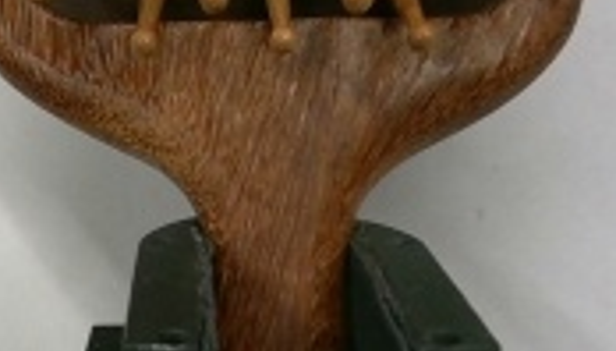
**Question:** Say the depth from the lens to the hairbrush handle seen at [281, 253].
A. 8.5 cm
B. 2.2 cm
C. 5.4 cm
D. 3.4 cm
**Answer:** A

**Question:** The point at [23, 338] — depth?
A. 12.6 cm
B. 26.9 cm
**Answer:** A

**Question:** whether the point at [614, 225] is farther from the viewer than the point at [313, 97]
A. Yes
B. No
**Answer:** A

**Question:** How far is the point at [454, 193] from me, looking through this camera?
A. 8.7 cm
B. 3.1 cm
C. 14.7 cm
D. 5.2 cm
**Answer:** C

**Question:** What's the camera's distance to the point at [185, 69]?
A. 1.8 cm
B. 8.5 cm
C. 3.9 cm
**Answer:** B

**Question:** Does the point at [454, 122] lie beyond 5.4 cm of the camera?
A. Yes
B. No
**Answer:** A

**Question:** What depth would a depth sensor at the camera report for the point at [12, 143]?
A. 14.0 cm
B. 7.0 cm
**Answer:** A

